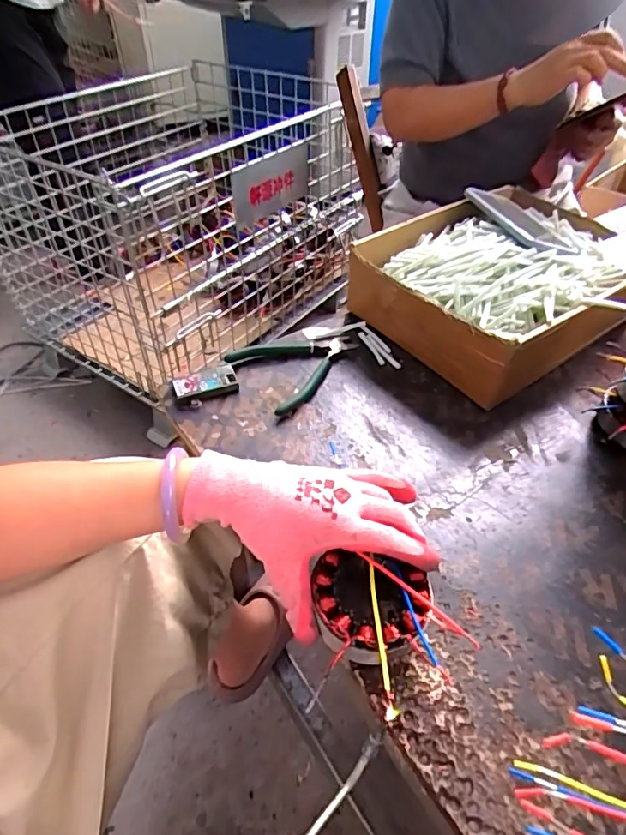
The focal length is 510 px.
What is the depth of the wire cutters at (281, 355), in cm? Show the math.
Edges: (276, 417), (354, 344)
Real size ≈ 12.4 cm
Size in pixels = sqrt((354 - 276)^2 + (417 - 344)^2) = 107 px
Depth = focal length * real size / size in pixels = 510 * 12.4 / 107 = 59.1 cm
